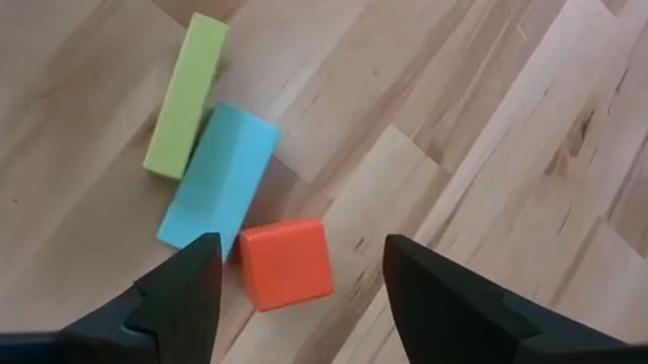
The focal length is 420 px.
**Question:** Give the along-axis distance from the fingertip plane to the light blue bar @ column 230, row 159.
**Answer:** 6.8 centimeters

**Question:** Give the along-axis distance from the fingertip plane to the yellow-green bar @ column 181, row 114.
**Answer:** 5.7 centimeters

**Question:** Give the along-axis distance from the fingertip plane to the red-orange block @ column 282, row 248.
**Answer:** 4.6 centimeters

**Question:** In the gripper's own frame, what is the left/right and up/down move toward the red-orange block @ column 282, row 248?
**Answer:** Left: 0.8 centimeters; down: 2.3 centimeters

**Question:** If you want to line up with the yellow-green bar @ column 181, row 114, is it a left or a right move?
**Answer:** Left

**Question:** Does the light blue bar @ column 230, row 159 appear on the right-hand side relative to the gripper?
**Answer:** No

